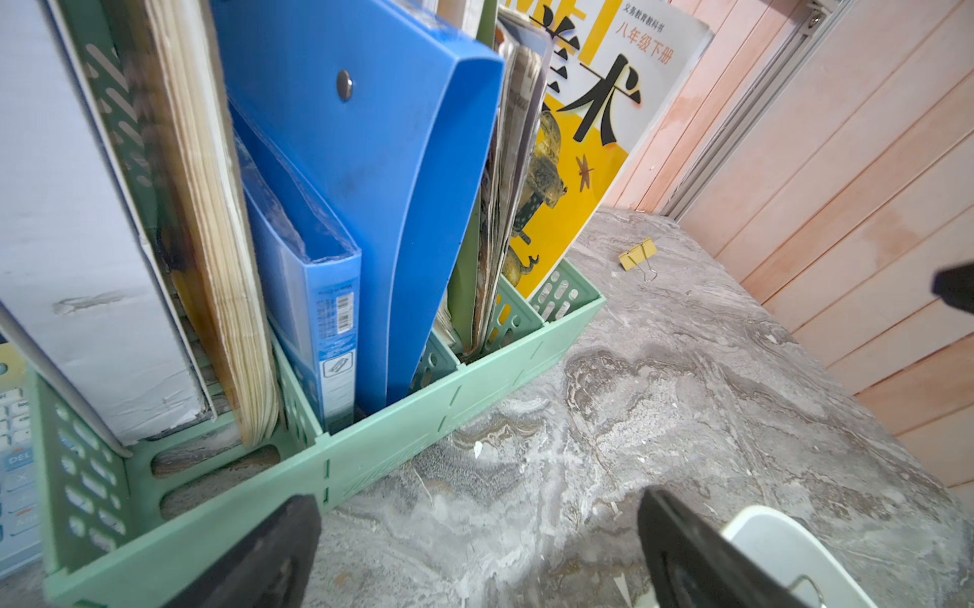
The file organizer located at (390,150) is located ten centimetres from the end effector's fingertips.
